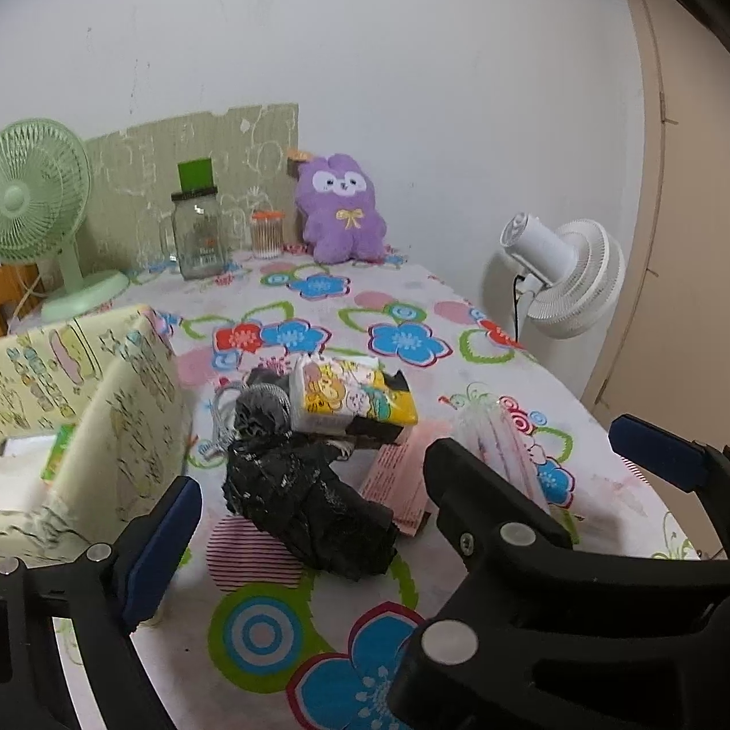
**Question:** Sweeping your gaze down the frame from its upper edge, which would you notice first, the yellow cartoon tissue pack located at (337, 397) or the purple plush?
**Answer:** the purple plush

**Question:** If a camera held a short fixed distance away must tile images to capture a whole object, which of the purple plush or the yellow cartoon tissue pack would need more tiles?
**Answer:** the purple plush

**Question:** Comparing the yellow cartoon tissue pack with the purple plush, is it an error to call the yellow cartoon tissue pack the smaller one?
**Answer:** no

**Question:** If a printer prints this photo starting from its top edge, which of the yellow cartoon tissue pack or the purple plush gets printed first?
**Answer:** the purple plush

